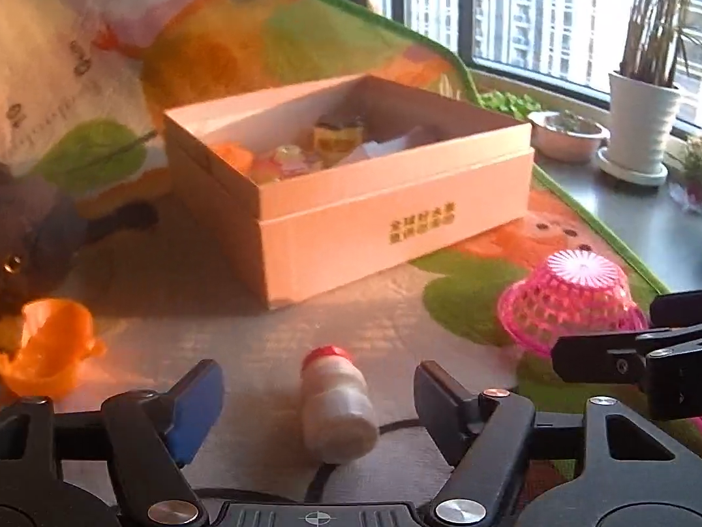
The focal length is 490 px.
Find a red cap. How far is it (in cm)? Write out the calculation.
Position in the image: (316, 356)
Edges: (303, 359), (348, 353)
Size in the image = √((348 - 303)² + (359 - 353)²) = 45 px
Actual size ≈ 1.8 cm
Depth = focal length · actual size / size in the image = 490 · 1.8 / 45 = 19.6 cm
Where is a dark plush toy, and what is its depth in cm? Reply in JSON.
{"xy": [26, 238], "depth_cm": 23.1}
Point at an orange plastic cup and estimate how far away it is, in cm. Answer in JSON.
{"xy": [59, 338], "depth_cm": 20.8}
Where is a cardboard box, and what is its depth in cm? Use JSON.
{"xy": [301, 238], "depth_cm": 23.3}
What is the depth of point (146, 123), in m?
0.489
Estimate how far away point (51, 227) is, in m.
0.245
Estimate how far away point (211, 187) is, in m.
0.277
